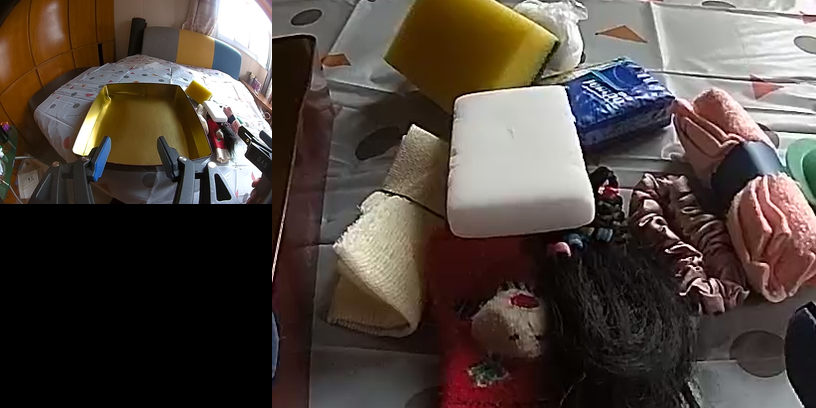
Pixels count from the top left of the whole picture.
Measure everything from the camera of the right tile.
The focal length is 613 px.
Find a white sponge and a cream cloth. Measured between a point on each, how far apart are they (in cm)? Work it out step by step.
White sponge: at (517, 163), depth ≈ 25.4 cm
Cream cloth: at (386, 245), depth ≈ 24.5 cm
Offset across the image ≈ 6.4 cm
Depth offset = 25.4 − 24.5 = 0.9 cm
Total distance = √(offset across the image² + depth offset²) = √(6.4² + 0.9²) = 6.5 cm
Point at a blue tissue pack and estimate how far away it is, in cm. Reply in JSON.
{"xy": [620, 103], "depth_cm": 33.7}
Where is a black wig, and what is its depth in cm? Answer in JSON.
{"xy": [620, 349], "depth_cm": 19.5}
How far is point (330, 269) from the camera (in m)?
0.27
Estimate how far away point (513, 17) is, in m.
0.34
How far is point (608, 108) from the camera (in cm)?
33.4
